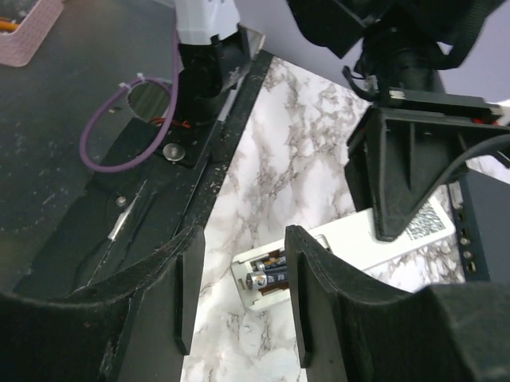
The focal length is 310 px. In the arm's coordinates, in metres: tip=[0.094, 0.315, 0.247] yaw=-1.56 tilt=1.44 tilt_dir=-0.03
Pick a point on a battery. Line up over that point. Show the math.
Battery: at (257, 280)
Where the gripper would land: (183, 321)
Offset right in the picture ≈ 0.018 m
Offset up in the picture ≈ -0.011 m, after correcting for the viewing angle (in raw pixels, the point is above the landing spot)
Picture right, in the arm's axes = (cos(yaw), sin(yaw)) = (cos(-1.56), sin(-1.56)) = (0.011, -1.000)
Picture up, in the arm's axes = (-sin(yaw), cos(yaw)) = (1.000, 0.011)
Move = offset right · picture right + offset up · picture up = 0.018 · (0.011, -1.000) + (-0.011) · (1.000, 0.011) = (-0.011, -0.018) m
Goal = tip + move = (0.094, 0.315) + (-0.011, -0.018) = (0.083, 0.297) m
Length of the move = √((-0.011)² + (-0.018)²) = 0.021 m
Lined up to begin with (within 0.02 m)? 0.021 ≥ 0.02, so no
